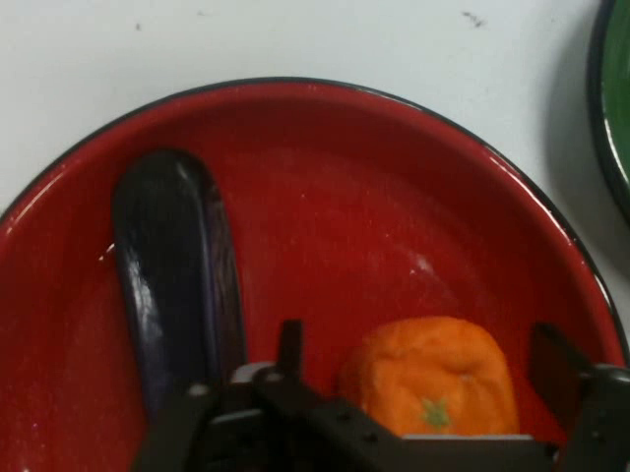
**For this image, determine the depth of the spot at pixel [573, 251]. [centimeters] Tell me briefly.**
The distance between the lens and the spot at pixel [573, 251] is 21 centimeters.

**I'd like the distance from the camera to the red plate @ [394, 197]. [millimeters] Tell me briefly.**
Looking through the camera, the red plate @ [394, 197] is about 241 millimeters away.

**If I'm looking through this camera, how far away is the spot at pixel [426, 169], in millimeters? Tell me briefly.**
The estimated depth of the spot at pixel [426, 169] from the camera is 231 millimeters.

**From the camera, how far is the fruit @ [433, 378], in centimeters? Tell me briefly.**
From the lens, the fruit @ [433, 378] is about 20 centimeters away.

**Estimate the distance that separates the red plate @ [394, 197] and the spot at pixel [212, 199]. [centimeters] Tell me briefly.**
Straight-line distance, the red plate @ [394, 197] to the spot at pixel [212, 199]: 7 centimeters.

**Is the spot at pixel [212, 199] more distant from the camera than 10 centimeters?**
yes

